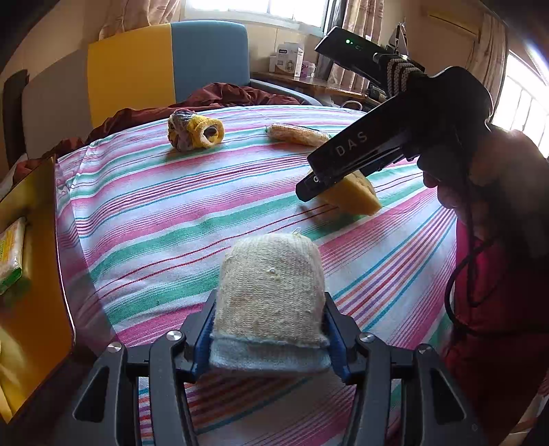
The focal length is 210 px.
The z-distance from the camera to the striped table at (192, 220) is 16.4 cm.
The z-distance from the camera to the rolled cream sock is 8.5 cm.
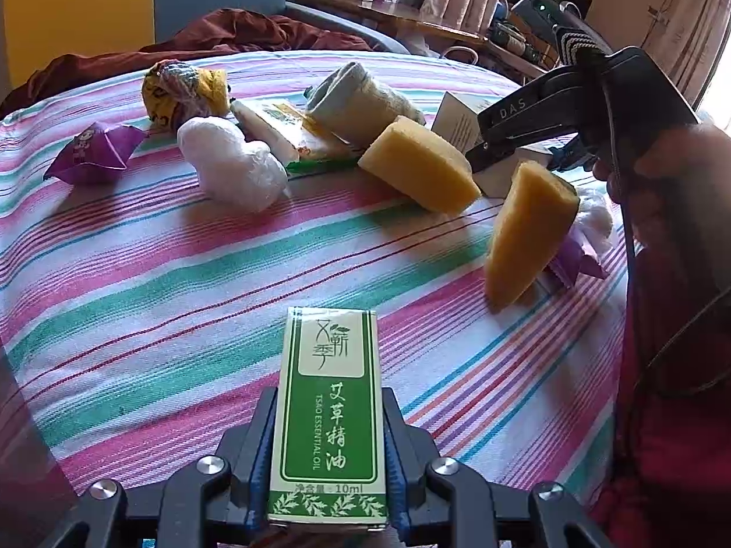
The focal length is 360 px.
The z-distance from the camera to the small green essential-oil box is 9.3 cm.
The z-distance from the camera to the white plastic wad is 17.2 cm.
